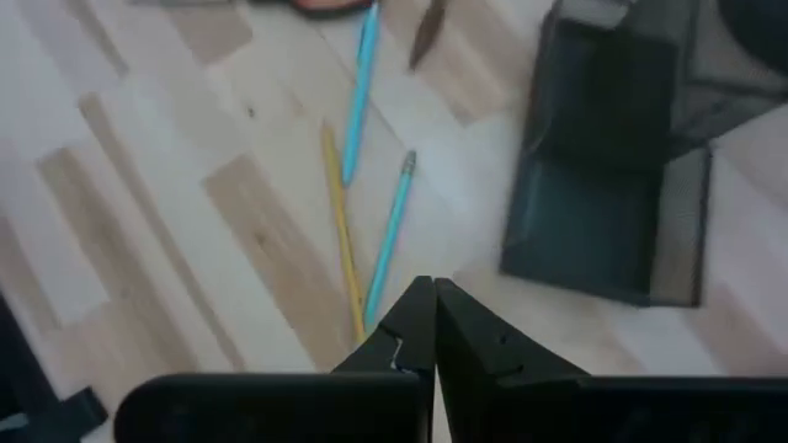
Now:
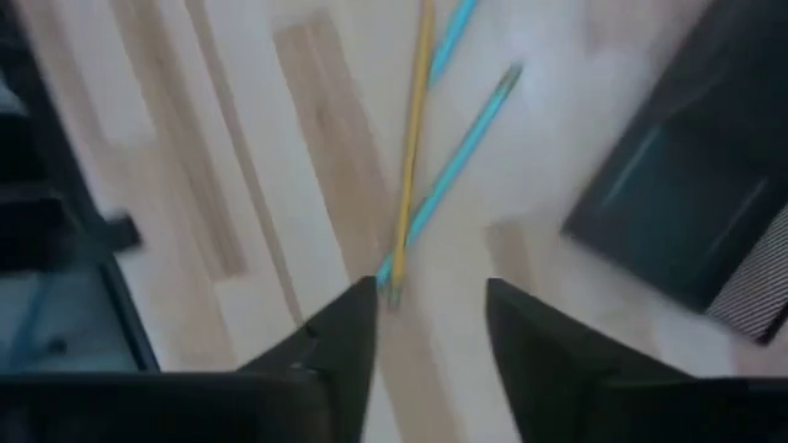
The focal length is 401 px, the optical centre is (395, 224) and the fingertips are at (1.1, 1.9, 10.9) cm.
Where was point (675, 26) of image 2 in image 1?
[517, 90]
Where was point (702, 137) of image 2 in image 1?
[574, 159]
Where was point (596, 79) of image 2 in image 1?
[476, 146]
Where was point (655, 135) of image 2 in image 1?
[539, 169]
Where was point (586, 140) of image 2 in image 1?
[488, 192]
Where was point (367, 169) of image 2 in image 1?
[315, 276]
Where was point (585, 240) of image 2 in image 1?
[522, 273]
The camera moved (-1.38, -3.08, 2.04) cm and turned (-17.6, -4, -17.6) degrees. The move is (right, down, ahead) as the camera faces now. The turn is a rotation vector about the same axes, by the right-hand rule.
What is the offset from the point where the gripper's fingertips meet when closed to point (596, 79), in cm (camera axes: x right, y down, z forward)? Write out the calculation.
Same point in image 1: (476, 146)
Lens distortion: small
With the camera's turn undone = (476, 146) rotated by (17.6, 4, 17.6) degrees = (559, 43)
Shift in x = 559 − 596 = -37 px
Pixels from centre = 559 − 395 = 164 px
Depth = (focal length × move right − pixels from centre × move ahead) ÷ shift = (401 × (-1.38) − 164 × 2.04) ÷ (-37) = (-553.38 − 334.56) ÷ (-37) = -887.94 ÷ (-37) = 24.0 cm
Right of the camera ≈ 12.2 cm
Down from the camera ≈ -8.8 cm
Offset = (right, down, depth) − fingertips = (12.2, -8.8, 24.0) − (1.1, 1.9, 10.9) = (11.1, -10.7, 13.1) cm
Would the fingertips close on that exact spot? no
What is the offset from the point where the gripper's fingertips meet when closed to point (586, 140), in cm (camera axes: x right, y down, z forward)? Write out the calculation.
Same point in image 1: (488, 192)
Lens distortion: small
With the camera's turn undone = (488, 192) rotated by (17.6, 4, 17.6) degrees = (551, 99)
Shift in y = 99 − 140 = -41 px
Pixels from centre = 99 − 224 = -125 px
Depth = (focal length × move down − pixels from centre × move ahead) ÷ shift = (401 × (-3.08) − (-125) × 2.04) ÷ (-41) = (-1235.08 − (-255)) ÷ (-41) = -980.08 ÷ (-41) = 23.9 cm
Right of the camera = (x − centre x) × depth ÷ focal length = (586 − 395) × 23.9 ÷ 401 = 11.4 cm
Down from the camera = (y − centre y) × depth ÷ focal length = (140 − 224) × 23.9 ÷ 401 = -5.0 cm
Offset = (right, down, depth) − fingertips = (11.4, -5.0, 23.9) − (1.1, 1.9, 10.9) = (10.3, -6.9, 13.0) cm
Would the fingertips close on that exact spot? no
